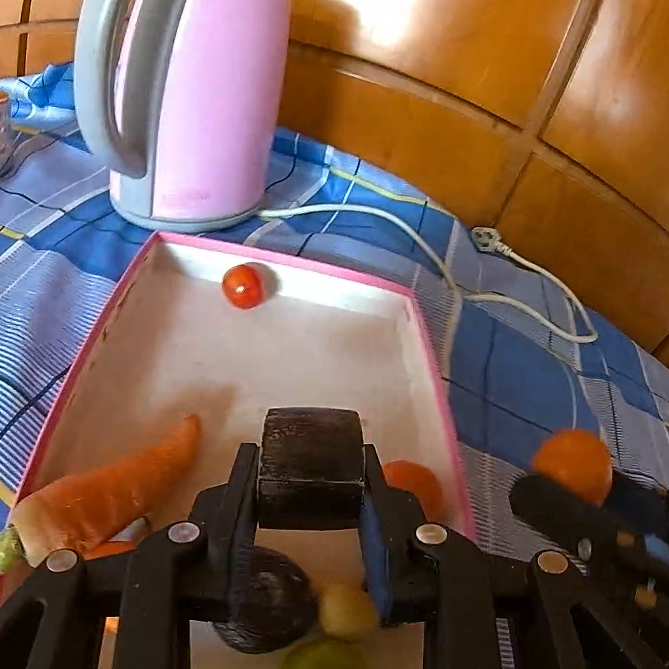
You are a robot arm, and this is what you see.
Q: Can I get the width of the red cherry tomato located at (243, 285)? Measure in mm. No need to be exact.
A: 27mm
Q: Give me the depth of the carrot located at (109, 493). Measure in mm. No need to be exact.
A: 128mm
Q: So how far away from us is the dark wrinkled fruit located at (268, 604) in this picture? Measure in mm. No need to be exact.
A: 125mm
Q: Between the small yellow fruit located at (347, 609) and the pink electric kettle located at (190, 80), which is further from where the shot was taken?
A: the pink electric kettle
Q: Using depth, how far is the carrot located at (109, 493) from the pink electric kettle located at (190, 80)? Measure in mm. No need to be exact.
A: 252mm
